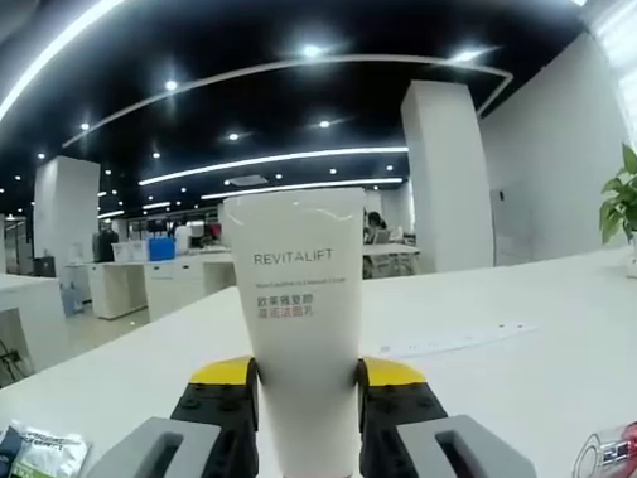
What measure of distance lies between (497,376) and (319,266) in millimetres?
280

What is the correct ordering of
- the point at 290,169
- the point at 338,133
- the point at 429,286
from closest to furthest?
the point at 429,286, the point at 338,133, the point at 290,169

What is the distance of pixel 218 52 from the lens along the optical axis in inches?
78.21

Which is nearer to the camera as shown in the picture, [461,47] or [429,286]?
[429,286]

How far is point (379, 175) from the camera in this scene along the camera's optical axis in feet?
15.616

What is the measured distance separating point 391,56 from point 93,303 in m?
4.380

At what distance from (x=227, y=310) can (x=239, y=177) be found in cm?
468.4

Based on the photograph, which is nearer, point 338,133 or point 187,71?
point 187,71

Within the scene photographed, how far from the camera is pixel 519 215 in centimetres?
247.5

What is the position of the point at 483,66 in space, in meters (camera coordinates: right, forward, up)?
(1.818, 2.030, 1.885)

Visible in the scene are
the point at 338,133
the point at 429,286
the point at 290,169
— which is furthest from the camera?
the point at 290,169

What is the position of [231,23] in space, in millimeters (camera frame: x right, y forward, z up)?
(-718, 1636, 1858)

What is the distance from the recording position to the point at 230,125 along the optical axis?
350.9cm

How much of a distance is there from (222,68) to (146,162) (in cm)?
292.2

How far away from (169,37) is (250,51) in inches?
32.07

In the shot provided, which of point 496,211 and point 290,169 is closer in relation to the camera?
point 496,211

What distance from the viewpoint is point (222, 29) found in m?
1.693

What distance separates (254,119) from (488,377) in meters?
3.859

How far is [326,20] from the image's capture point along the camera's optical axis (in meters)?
1.738

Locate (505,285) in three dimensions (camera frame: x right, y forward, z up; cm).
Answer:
(51.1, 59.1, -12.4)

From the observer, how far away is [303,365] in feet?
0.318

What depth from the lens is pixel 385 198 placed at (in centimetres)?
477.0

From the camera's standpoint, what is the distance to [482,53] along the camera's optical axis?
1900 millimetres
